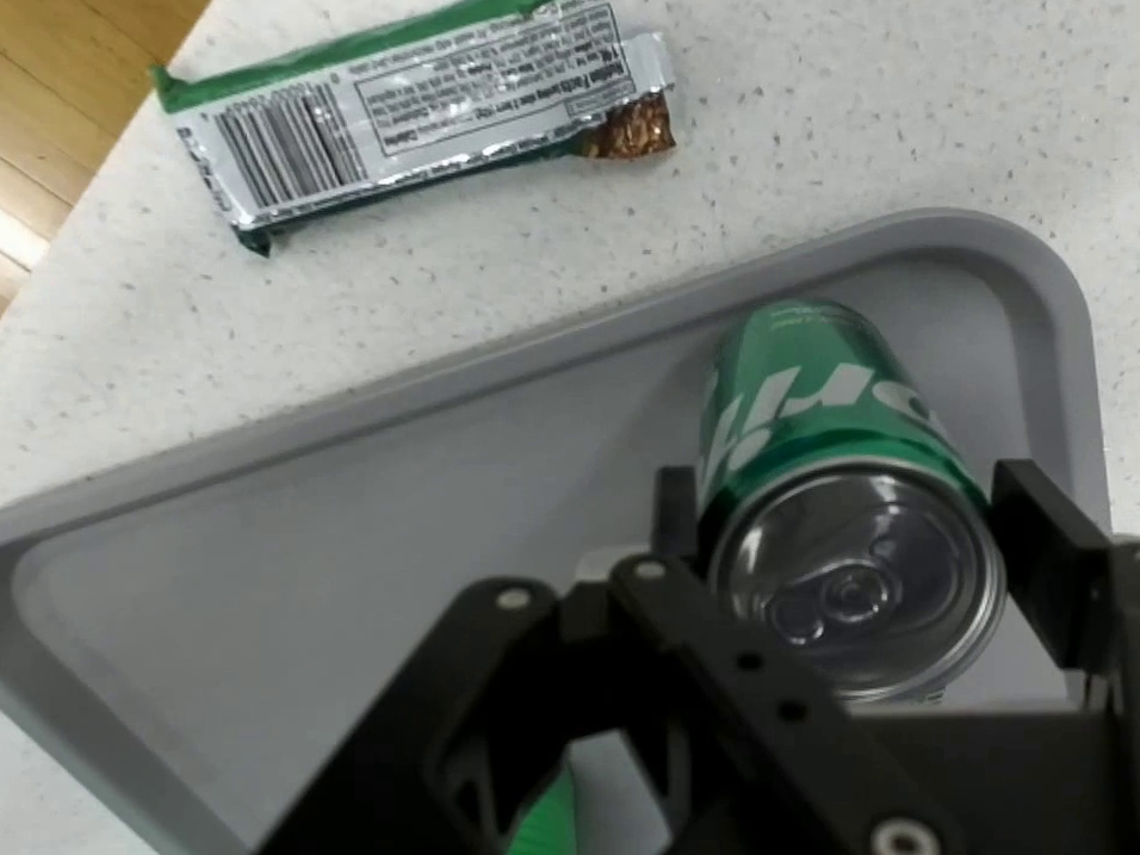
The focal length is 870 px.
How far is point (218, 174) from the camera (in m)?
0.229
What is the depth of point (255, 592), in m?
0.327
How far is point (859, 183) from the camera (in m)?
0.263
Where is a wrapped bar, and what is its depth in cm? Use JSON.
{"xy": [428, 113], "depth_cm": 22.4}
